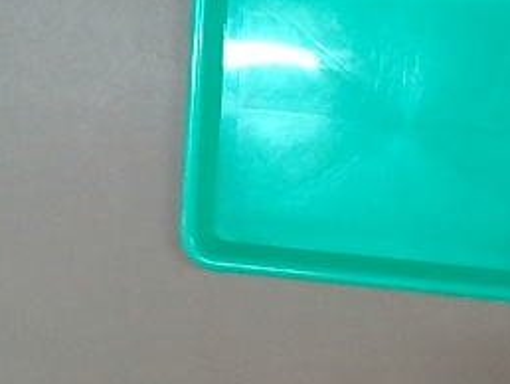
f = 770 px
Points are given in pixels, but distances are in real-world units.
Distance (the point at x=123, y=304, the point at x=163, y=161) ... 12 cm
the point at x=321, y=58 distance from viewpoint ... 60 cm
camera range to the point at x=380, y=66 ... 60 cm
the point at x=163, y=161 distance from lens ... 63 cm
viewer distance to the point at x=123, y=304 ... 65 cm
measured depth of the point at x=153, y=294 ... 64 cm
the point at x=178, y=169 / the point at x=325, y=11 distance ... 17 cm
